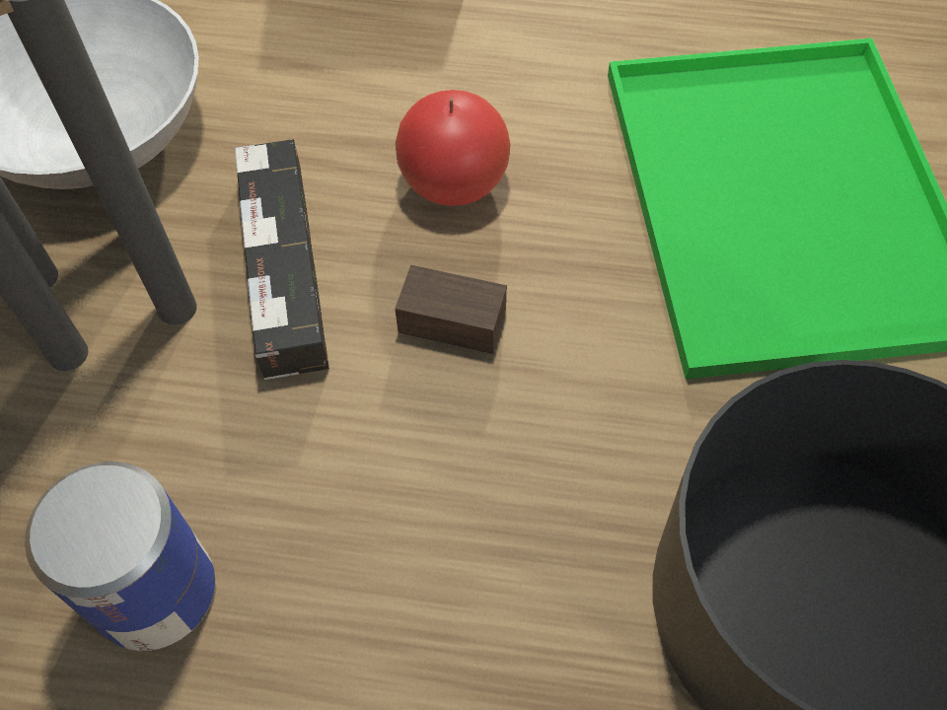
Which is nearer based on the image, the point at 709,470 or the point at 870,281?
the point at 709,470

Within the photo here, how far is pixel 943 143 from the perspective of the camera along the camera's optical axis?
31.18 inches

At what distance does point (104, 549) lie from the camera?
1.685 feet

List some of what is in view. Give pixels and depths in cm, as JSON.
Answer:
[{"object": "box", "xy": [279, 261], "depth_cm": 69.6}, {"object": "tray", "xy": [785, 206], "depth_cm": 75.8}]

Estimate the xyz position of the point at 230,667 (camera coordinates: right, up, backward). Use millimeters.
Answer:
(-141, -181, -592)

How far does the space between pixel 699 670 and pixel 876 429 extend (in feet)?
0.603

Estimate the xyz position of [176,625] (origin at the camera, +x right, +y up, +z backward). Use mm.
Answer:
(-169, -153, -578)

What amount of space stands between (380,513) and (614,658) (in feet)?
0.547

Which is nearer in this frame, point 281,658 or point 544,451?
point 281,658

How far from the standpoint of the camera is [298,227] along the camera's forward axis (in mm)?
711

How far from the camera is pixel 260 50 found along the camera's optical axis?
84.9cm

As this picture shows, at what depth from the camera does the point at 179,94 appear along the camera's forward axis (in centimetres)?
79.3

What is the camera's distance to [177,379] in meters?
0.690

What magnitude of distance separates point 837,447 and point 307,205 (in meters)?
0.411

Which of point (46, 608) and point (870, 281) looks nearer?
point (46, 608)

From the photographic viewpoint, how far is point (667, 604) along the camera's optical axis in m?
0.563

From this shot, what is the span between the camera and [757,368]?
0.685m

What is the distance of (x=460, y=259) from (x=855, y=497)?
1.022 ft
